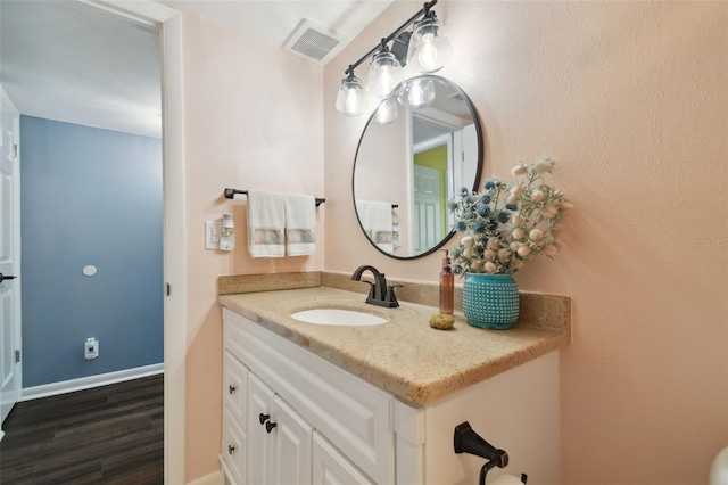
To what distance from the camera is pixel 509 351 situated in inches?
26.5

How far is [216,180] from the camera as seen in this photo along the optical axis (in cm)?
145

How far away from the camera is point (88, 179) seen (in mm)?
2439

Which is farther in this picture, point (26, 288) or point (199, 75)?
point (26, 288)

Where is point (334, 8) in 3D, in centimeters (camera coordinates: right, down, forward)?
(-13, -103, 138)

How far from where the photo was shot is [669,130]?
2.21ft

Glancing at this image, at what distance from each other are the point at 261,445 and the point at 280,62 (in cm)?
174

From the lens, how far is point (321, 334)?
784mm

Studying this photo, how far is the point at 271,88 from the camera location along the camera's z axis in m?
1.62

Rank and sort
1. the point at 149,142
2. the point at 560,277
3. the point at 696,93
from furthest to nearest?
the point at 149,142, the point at 560,277, the point at 696,93

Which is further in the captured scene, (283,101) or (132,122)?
(132,122)

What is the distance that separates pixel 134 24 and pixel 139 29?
0.11m

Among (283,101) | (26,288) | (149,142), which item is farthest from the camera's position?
(149,142)

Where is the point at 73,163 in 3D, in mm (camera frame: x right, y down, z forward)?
(-2225, -605, 2393)

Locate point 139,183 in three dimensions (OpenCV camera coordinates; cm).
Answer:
(-190, -49, 264)

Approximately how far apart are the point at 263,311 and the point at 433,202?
28.5 inches

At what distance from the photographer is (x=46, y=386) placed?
7.38ft

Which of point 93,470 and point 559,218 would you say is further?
point 93,470

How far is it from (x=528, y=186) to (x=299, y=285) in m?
1.20

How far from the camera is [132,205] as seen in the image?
2.61 m

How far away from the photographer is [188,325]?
136cm

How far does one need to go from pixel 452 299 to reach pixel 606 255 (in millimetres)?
398

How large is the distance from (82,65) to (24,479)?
6.85ft
